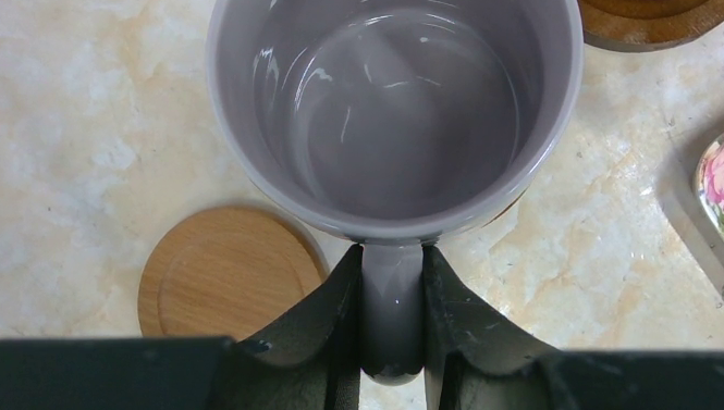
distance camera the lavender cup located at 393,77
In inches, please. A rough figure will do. That's 6 inches.
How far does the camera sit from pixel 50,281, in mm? It's about 239 millimeters away.
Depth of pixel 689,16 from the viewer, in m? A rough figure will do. I'd estimate 0.18 meters.
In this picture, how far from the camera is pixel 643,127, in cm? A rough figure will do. Pixel 643,127 sits about 20 centimeters away.
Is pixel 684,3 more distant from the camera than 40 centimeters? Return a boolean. False
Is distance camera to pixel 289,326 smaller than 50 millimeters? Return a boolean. False
